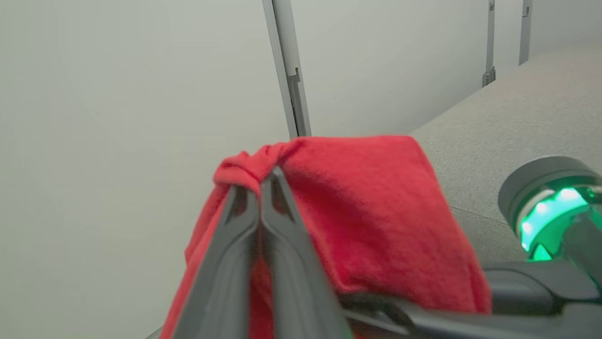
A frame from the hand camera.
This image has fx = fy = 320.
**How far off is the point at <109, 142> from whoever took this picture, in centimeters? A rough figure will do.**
54 centimeters.

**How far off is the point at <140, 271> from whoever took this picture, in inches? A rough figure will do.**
25 inches.

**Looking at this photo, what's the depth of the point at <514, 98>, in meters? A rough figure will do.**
0.71 meters.

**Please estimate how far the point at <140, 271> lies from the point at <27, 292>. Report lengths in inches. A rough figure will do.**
8 inches.

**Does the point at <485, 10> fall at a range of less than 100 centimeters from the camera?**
No.

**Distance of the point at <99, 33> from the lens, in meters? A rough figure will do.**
0.48 meters.

